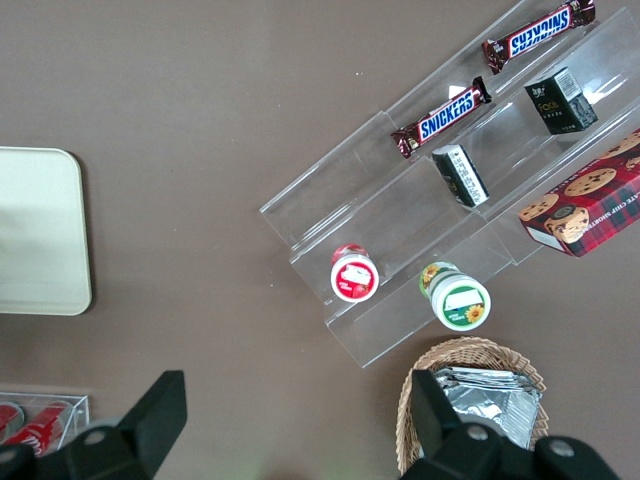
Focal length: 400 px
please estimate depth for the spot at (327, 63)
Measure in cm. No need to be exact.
approx. 55 cm
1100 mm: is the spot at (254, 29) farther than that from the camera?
no
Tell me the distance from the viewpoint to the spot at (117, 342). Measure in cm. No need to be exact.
approx. 63 cm
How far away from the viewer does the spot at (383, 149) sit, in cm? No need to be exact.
approx. 57 cm
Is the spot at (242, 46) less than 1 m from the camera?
yes
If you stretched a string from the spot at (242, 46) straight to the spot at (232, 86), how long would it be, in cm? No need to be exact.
approx. 5 cm
